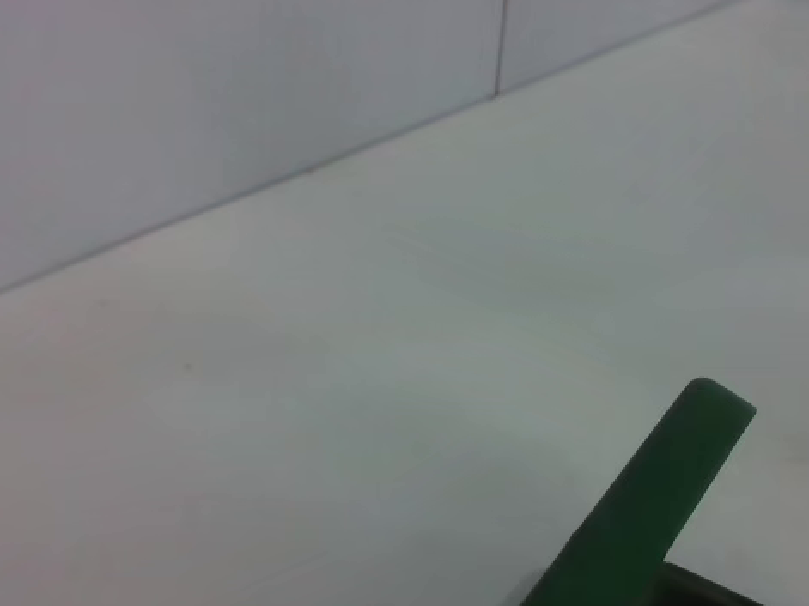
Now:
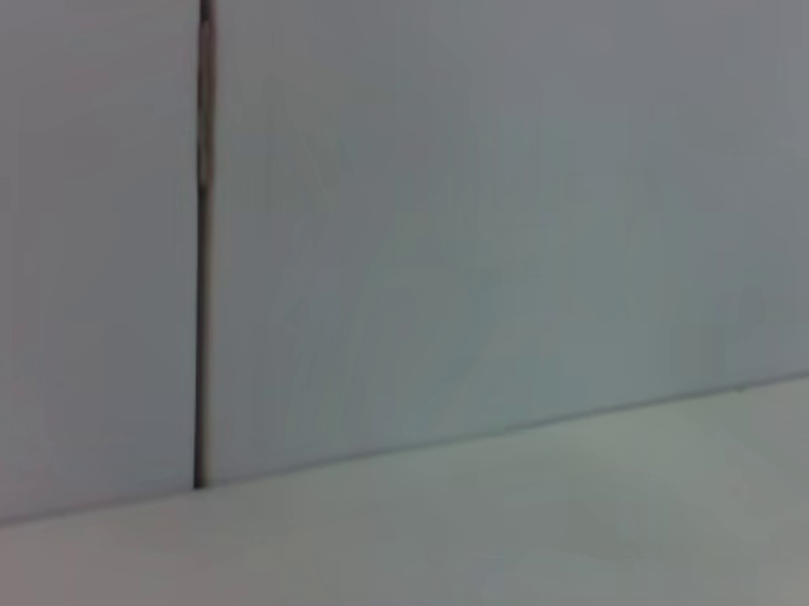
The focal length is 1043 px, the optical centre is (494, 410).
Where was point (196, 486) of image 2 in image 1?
out of view
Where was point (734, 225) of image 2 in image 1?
out of view
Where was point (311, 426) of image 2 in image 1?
out of view
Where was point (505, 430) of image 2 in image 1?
[58, 269]
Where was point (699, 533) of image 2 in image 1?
[286, 325]
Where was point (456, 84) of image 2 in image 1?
out of view
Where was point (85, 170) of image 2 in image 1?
out of view
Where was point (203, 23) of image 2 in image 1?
out of view
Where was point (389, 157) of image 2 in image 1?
out of view
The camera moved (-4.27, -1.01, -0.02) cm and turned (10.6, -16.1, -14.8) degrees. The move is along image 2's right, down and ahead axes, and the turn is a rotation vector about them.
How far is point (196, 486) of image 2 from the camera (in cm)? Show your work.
Match in image 1: out of view, so can't triangulate
Depth ~ 36.0 cm
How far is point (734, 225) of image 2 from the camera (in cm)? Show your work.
Match in image 1: out of view, so can't triangulate
Depth ~ 42.5 cm
